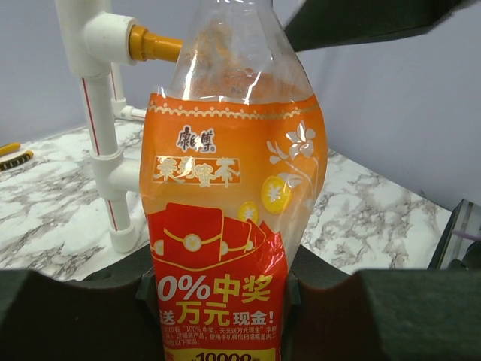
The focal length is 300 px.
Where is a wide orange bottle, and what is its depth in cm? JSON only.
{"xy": [234, 146], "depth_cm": 7.6}
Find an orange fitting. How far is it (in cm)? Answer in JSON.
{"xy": [147, 45], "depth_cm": 23.9}
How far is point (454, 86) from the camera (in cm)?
56.7
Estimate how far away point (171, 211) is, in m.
0.073
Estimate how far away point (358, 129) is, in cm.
72.8
